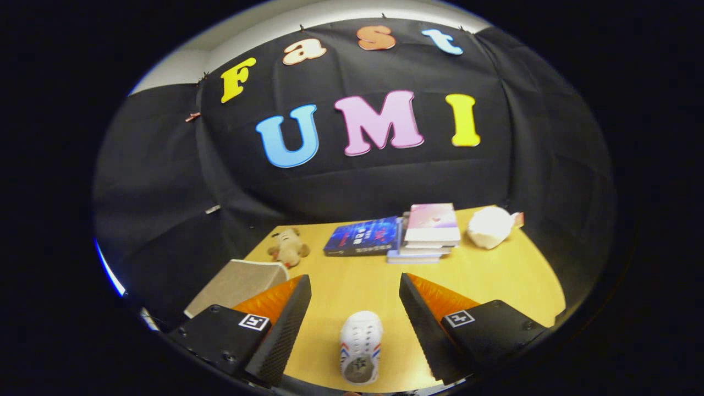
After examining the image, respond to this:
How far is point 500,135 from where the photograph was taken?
624mm

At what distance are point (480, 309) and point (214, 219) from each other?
127.1 cm

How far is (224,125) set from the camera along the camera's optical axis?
0.765 metres

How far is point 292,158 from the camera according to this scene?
815 mm

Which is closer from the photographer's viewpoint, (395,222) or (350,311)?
(350,311)

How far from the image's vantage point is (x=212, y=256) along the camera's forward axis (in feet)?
2.621

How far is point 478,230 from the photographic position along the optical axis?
1.493ft

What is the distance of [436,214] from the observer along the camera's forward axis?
0.577 metres

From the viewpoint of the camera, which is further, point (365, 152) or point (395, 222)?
point (365, 152)

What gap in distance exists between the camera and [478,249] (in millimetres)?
468

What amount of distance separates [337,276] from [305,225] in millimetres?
491

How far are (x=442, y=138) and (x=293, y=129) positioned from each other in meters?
0.684

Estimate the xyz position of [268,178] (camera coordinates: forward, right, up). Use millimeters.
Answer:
(888, -477, 166)

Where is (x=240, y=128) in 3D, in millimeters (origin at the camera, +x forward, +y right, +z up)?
(768, -653, 493)

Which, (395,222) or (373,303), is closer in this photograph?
(373,303)

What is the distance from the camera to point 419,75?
0.568 metres

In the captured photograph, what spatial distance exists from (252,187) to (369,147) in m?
0.706
